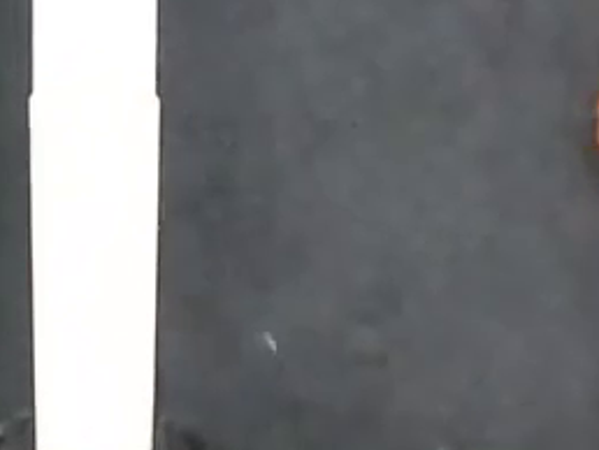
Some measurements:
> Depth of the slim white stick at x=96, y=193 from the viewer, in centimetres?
11.5 cm.
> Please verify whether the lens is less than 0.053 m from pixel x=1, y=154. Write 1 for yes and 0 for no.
0
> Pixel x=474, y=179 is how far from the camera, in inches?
I'd say 5.4 in.
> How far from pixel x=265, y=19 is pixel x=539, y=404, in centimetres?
Close to 6.3 cm.
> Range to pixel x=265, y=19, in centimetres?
That's 13.0 cm.
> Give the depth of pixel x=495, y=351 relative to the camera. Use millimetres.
144 mm, roughly.
